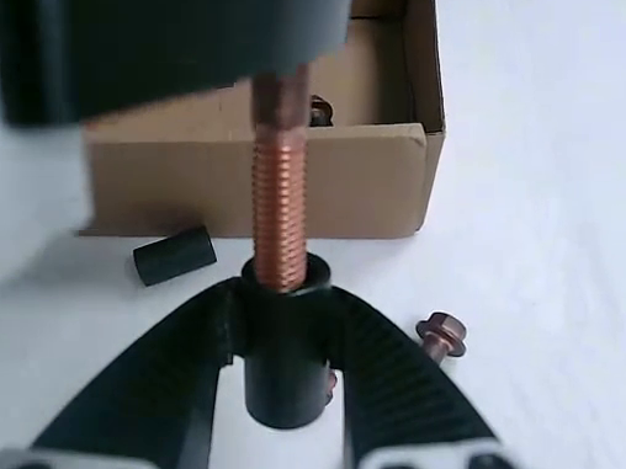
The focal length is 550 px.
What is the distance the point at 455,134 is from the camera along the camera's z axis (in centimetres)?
29.1

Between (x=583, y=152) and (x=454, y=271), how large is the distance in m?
0.098

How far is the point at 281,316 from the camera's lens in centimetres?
11.8

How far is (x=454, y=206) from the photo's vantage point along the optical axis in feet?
0.860

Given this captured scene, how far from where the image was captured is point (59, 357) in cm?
23.3

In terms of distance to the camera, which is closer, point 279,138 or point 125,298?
point 279,138

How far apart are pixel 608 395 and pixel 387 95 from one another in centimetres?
18.5

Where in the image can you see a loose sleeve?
(174, 256)

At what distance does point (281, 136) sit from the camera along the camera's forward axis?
97 mm

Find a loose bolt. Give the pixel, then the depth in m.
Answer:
(443,331), 0.207 m

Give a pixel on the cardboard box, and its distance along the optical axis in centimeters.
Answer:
[351,186], 22.7 centimeters

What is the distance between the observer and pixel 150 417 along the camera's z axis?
0.294ft

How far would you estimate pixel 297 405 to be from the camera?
0.130 m

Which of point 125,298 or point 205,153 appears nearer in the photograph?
point 205,153

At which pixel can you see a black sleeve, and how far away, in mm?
(287,368), 124 mm

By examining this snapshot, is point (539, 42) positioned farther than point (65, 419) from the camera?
Yes

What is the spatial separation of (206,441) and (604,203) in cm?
22.2

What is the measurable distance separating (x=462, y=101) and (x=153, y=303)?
19.5 centimetres

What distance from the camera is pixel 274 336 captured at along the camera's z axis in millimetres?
121

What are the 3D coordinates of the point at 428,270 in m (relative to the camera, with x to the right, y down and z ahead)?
(0.050, 0.015, 0.242)

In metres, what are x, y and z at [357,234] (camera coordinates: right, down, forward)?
(0.020, 0.000, 0.253)
